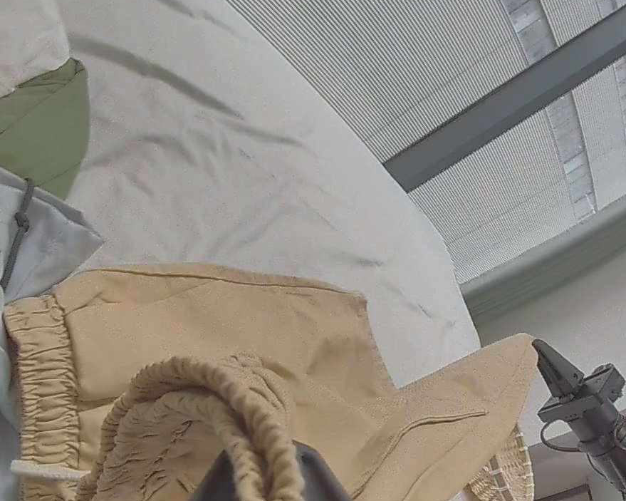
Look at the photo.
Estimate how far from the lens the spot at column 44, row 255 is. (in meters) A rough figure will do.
0.17 m
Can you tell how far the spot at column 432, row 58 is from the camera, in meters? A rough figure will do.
1.21 m
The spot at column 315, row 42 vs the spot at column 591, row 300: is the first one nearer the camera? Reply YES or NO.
YES
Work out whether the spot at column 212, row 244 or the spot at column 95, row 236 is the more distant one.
the spot at column 212, row 244
